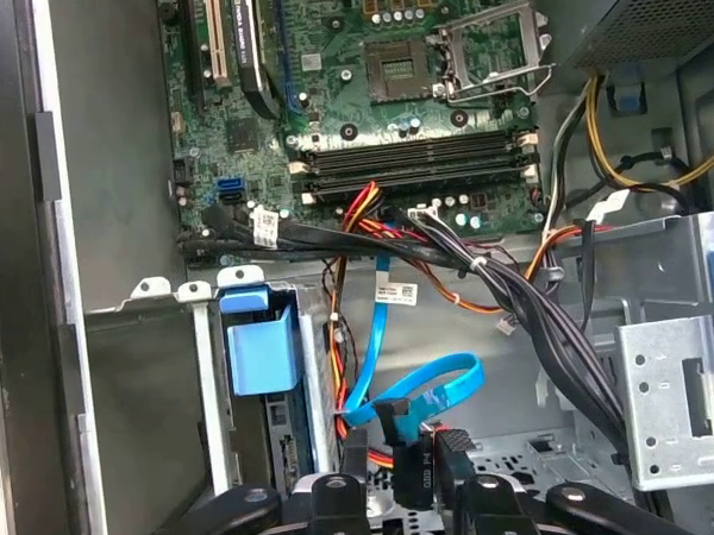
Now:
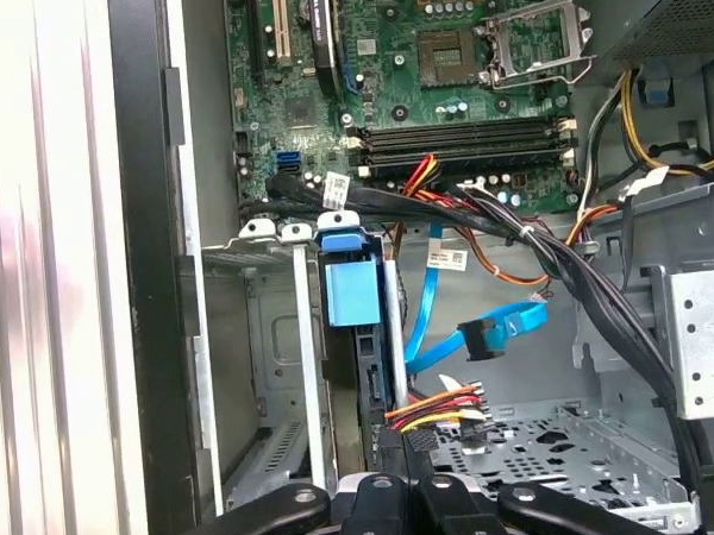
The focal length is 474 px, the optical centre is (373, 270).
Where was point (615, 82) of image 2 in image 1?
[581, 90]
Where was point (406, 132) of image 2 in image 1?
[355, 153]
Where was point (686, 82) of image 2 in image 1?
[658, 87]
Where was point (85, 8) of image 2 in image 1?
hidden
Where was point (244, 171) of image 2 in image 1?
[183, 202]
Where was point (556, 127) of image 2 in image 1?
[516, 142]
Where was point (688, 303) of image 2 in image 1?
[640, 359]
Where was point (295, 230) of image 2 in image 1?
[193, 288]
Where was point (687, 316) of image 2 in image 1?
[639, 373]
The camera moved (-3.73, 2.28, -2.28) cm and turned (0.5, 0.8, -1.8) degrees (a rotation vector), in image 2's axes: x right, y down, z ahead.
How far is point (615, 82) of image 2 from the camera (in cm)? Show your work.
Same point in image 1: (581, 90)
Lens distortion: small
With the camera's turn undone = (581, 90) rotated by (-0.5, -0.8, 1.8) degrees = (578, 102)
Parallax in x = 578 − 615 = -37 px
Pixels from centre = 578 − 373 = 205 px
Depth = (focal length × move right − pixels from centre × move ahead) / parallax = (474 × (-3.73) − 205 × (-2.28)) / (-37) = (-1768.02 − (-467.4)) / (-37) = -1300.62 / (-37) = 35.2 cm
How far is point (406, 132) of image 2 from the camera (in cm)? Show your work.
Same point in image 1: (355, 153)
Lens distortion: small
With the camera's turn undone = (355, 153) rotated by (-0.5, -0.8, 1.8) degrees = (352, 157)
Parallax in x = 352 − 406 = -54 px
Pixels from centre = 352 − 373 = -21 px
Depth = (focal length × move right − pixels from centre × move ahead) / parallax = (474 × (-3.73) − (-21) × (-2.28)) / (-54) = (-1768.02 − 47.88) / (-54) = -1815.9 / (-54) = 33.6 cm
